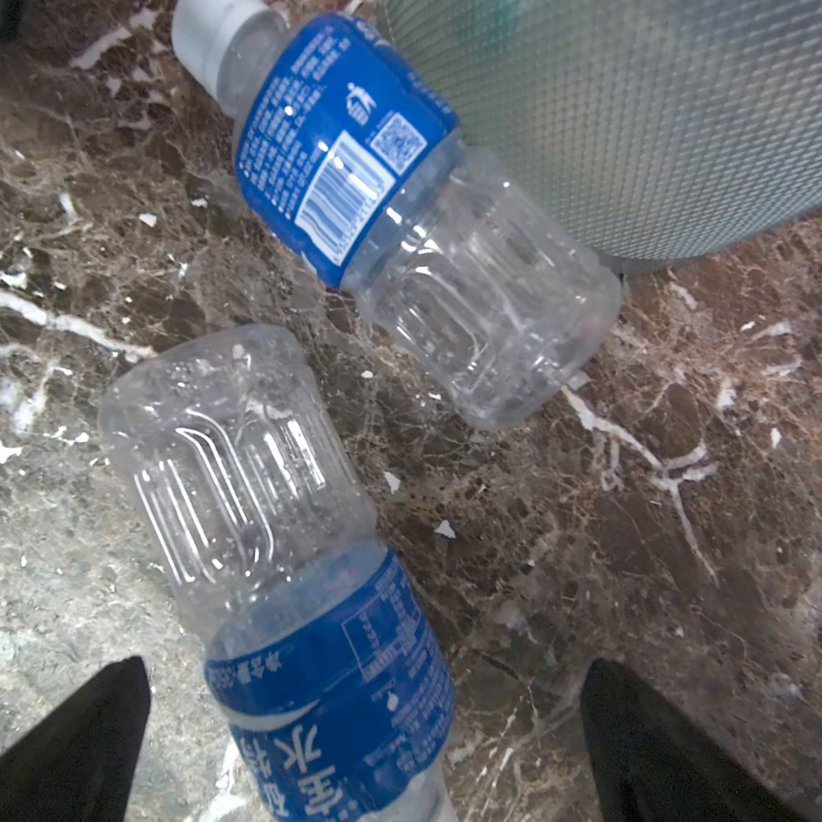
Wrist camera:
Operator: To shift a zoomed-in viewing window from the white cap near (191, 44) over to the blue-labelled bottle near (401, 212), would the window move left or right?
Robot: right
Operator: If you had to point to where the white cap near (191, 44) isn't, would you point left or right of centre?
Robot: right
Operator: If you scatter-plot the objects' pixel coordinates on matplotlib's default y-up axes without inverting them, which of the blue-labelled bottle near (401, 212) or the white cap near (191, 44) is plotted higher?
Robot: the blue-labelled bottle
Operator: In pixel coordinates with the origin at the top-left and y increasing downward, which has the larger y value: the white cap near (191, 44) or the blue-labelled bottle near (401, 212)?
Robot: the blue-labelled bottle
